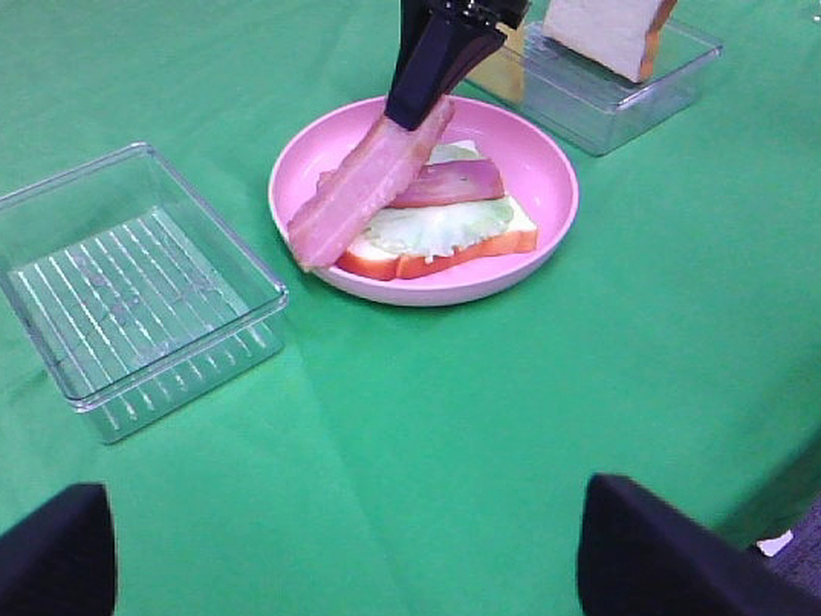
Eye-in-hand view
gripper axis vs the bacon strip located at (379, 168): inside 4.4 cm?
(a) Yes (b) No
=> a
Robot self-check: advance 20 cm in gripper direction; still short of the bacon strip located at (379, 168)?
(a) No (b) Yes
=> b
